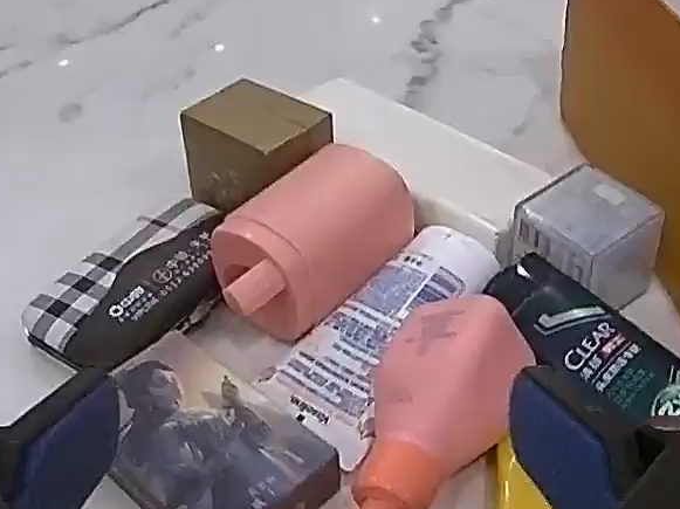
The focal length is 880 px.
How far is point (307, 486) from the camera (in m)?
0.277
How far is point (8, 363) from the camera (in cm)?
35.3
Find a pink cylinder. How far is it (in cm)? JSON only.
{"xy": [316, 239], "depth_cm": 34.0}
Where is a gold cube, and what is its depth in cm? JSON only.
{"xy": [258, 139], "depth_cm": 38.0}
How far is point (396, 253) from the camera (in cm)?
36.8
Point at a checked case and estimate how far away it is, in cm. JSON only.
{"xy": [123, 291], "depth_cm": 35.6}
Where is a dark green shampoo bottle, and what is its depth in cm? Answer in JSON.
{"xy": [626, 362], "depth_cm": 29.5}
